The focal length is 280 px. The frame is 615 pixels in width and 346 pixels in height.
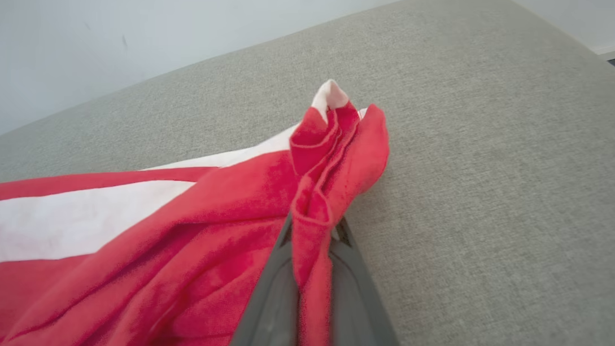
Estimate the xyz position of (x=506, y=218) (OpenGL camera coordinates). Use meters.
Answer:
(0.103, -0.023, -0.133)

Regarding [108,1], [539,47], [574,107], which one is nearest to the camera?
[574,107]

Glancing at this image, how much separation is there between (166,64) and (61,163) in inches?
9.51

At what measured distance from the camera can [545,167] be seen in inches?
5.72

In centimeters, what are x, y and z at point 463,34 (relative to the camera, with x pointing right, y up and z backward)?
(14.4, 12.9, -25.5)

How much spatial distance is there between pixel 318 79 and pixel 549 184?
19.1 cm

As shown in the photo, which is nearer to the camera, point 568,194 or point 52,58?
point 568,194

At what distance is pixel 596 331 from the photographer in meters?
0.10

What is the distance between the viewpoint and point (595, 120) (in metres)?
0.16

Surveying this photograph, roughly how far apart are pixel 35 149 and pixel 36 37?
235 mm

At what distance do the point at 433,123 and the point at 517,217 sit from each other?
8.2cm

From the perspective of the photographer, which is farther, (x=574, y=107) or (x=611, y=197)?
(x=574, y=107)

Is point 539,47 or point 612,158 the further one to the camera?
point 539,47

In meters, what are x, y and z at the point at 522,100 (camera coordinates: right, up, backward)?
(0.147, 0.050, -0.182)

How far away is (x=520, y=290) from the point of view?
112mm

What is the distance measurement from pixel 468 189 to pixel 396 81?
0.12 m

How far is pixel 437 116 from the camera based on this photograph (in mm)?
190

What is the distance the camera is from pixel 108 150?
27.4 centimetres

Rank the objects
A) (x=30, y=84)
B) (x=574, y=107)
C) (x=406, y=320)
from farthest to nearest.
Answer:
(x=30, y=84)
(x=574, y=107)
(x=406, y=320)

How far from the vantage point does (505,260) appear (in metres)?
0.12

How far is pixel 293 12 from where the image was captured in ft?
1.39

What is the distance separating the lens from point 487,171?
0.501ft

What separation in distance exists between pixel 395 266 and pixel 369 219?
3.0 centimetres
